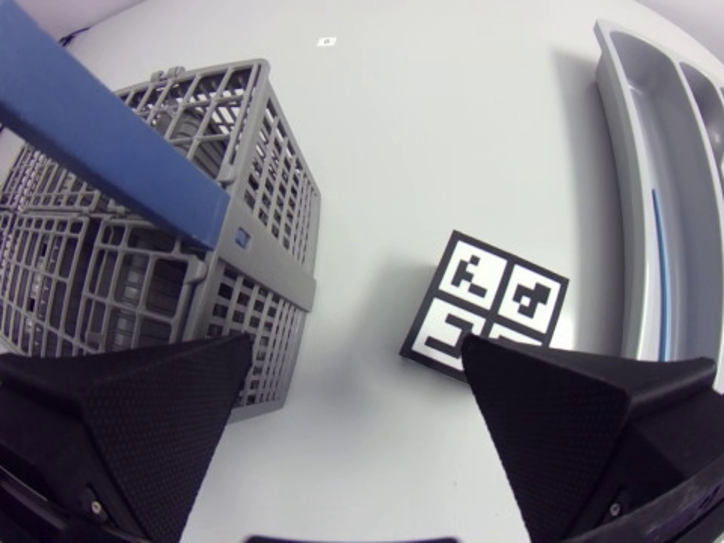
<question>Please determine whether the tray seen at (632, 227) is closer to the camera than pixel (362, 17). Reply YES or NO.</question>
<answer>YES</answer>
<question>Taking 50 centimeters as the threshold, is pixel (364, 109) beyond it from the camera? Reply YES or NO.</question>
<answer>NO</answer>
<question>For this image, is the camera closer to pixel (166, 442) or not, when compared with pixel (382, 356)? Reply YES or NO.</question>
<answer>YES</answer>
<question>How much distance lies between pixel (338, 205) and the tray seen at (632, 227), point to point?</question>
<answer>Best guess: 20.0 centimeters.</answer>
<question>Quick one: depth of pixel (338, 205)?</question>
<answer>22.7 centimeters or so.</answer>
